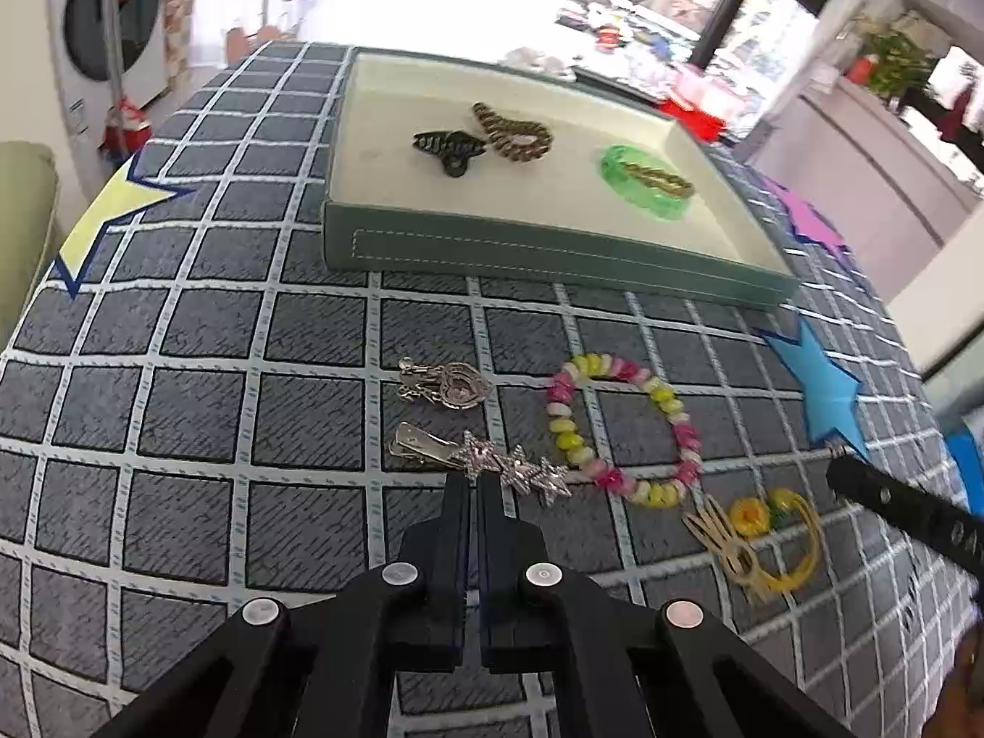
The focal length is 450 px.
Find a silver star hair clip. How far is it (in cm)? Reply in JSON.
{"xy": [481, 455], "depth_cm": 14.9}
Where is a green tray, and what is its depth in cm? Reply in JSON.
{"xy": [543, 252], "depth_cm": 18.6}
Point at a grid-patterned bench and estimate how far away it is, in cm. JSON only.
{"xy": [180, 397], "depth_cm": 13.1}
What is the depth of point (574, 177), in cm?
26.8
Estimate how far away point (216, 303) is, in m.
0.15
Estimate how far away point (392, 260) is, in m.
0.18
